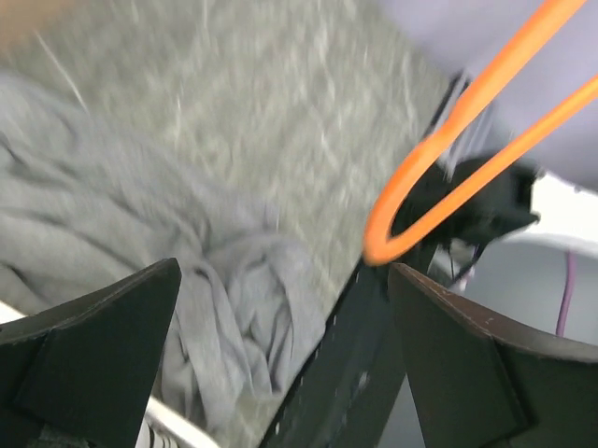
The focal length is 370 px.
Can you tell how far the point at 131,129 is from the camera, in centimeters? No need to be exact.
35 cm
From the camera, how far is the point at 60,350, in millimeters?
76 mm
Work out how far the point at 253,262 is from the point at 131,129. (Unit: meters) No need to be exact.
0.17 m
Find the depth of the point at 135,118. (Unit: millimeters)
350 mm
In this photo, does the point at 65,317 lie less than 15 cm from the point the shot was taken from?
yep
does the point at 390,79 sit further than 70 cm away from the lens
nope
